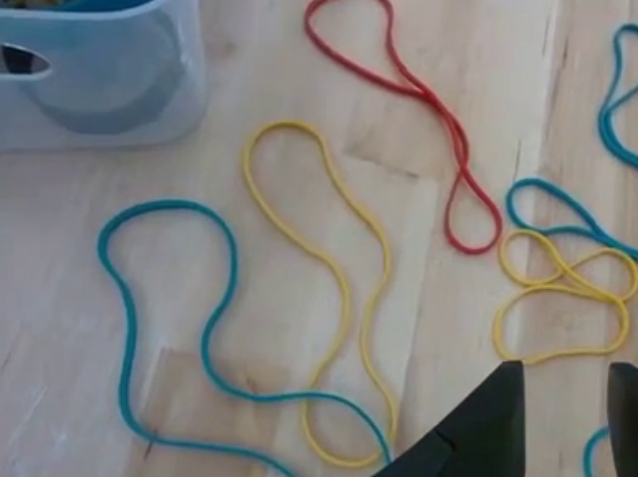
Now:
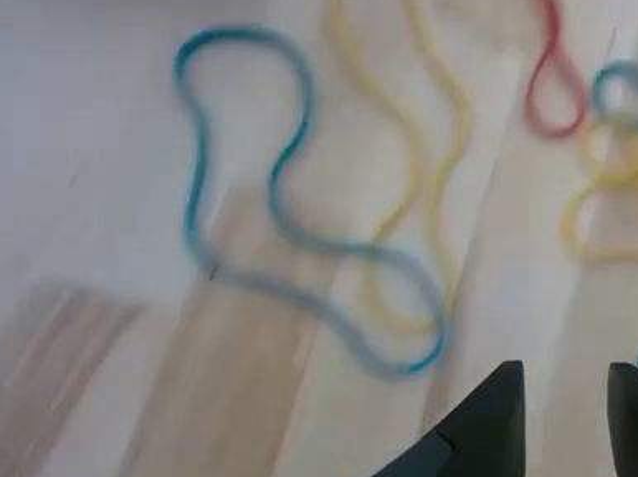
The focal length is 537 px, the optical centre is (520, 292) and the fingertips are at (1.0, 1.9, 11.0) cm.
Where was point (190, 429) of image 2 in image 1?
out of view
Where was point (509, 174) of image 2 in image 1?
[437, 295]
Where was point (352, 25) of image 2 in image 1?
[266, 183]
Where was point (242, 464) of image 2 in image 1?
out of view
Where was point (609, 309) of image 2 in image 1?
[550, 408]
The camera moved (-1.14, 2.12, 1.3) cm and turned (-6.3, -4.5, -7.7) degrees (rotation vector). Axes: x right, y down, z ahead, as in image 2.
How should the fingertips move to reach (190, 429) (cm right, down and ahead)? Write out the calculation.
Same point in image 1: out of view, so can't triangulate
Estimated depth ≈ 17.4 cm
Right of the camera = (x − centre x) × depth ÷ focal length = (190 − 520) × 17.4 ÷ 537 = -10.7 cm
Down from the camera = (y − centre y) × depth ÷ focal length = (429 − 292) × 17.4 ÷ 537 = 4.4 cm
Offset = (right, down, depth) − fingertips = (-10.7, 4.4, 17.4) − (1.0, 1.9, 11.0) = (-11.7, 2.5, 6.4) cm
If I closed now, would that point be between the fingertips? no
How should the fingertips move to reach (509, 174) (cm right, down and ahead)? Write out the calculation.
Same point in image 1: (437, 295)
Lens distortion: small
Corrected for the turn = (437, 295) rotated by (6.3, 4.5, 7.7) degrees = (484, 228)
Shift in y = 228 − 174 = 54 px
Pixels from centre = 228 − 292 = -64 px
Depth = (focal length × move down − pixels from centre × move ahead) ÷ shift = (537 × 2.12 − (-64) × 1.3) ÷ 54 = (1138.44 − (-83.2)) ÷ 54 = 1221.64 ÷ 54 = 22.6 cm
Right of the camera = (x − centre x) × depth ÷ focal length = (509 − 520) × 22.6 ÷ 537 = -0.5 cm
Down from the camera = (y − centre y) × depth ÷ focal length = (174 − 292) × 22.6 ÷ 537 = -5.0 cm
Offset = (right, down, depth) − fingertips = (-0.5, -5.0, 22.6) − (1.0, 1.9, 11.0) = (-1.5, -6.9, 11.6) cm
If I closed now, would that point be between the fingertips? no
